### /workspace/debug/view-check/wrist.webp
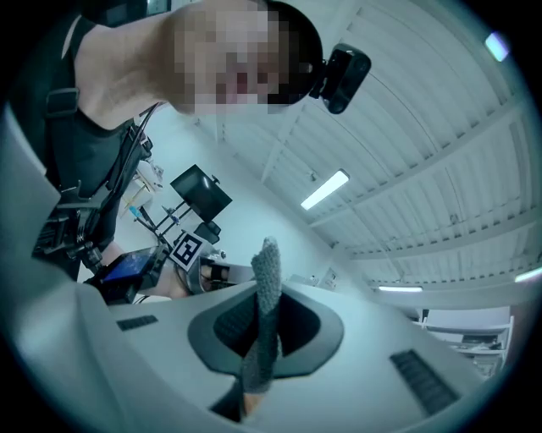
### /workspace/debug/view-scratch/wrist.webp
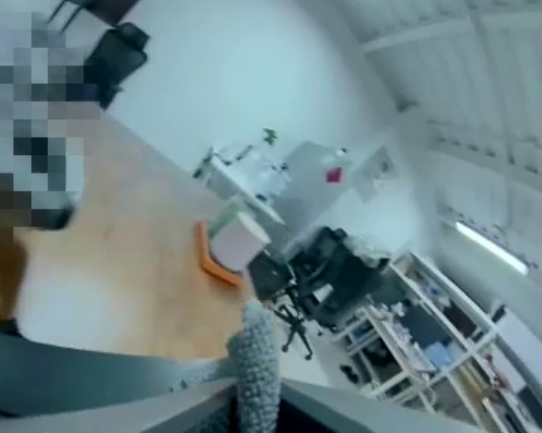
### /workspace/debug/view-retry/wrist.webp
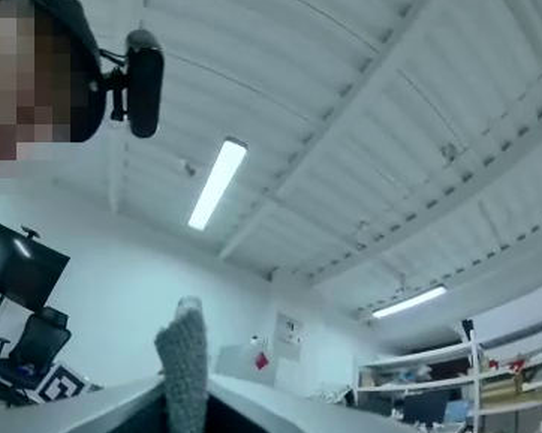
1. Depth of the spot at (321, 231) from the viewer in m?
It's roughly 2.88m from the lens.
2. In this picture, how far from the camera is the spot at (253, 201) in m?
Looks like 2.62m.
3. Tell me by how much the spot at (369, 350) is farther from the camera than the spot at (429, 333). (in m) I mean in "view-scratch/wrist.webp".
0.88m.
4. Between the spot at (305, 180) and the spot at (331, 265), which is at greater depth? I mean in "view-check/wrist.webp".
The spot at (331, 265) lies farther out.
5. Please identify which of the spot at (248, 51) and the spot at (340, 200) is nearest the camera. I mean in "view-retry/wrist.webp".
Should be the spot at (248, 51).
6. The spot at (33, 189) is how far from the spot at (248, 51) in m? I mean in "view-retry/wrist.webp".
About 3.21m apart.
